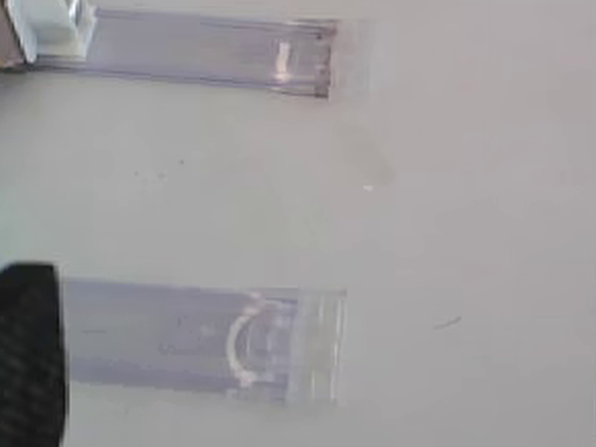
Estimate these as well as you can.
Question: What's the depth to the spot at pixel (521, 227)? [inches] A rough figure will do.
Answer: Depth: 14in.

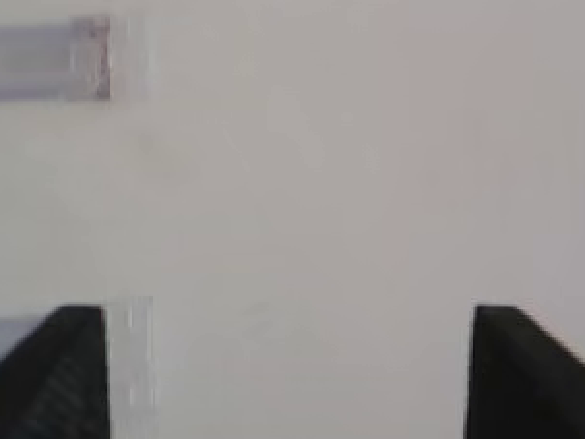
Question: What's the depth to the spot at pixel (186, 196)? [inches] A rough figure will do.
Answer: Depth: 14in.

